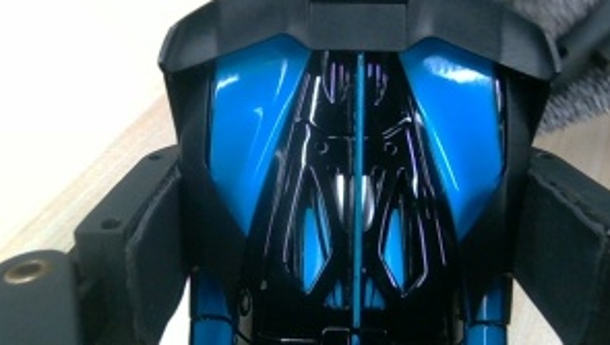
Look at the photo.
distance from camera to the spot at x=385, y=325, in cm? 7.5 centimetres
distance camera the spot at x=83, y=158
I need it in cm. 18.1 centimetres
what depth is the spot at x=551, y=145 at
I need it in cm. 20.3 centimetres
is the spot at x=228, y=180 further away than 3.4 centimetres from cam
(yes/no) yes
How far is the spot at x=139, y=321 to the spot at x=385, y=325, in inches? 1.5 inches
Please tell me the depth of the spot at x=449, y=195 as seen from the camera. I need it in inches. 3.0 inches
